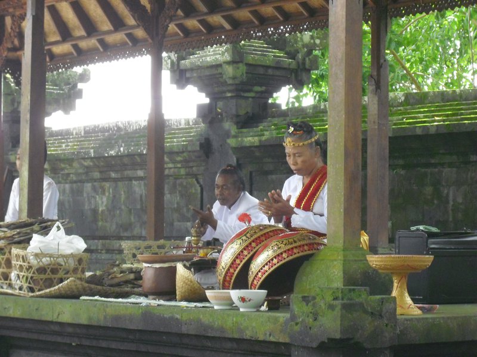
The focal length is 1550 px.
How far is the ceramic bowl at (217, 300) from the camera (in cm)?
625.0
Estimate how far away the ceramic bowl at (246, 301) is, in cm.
664.0
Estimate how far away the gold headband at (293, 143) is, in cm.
746.0
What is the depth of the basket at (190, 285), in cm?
686.0
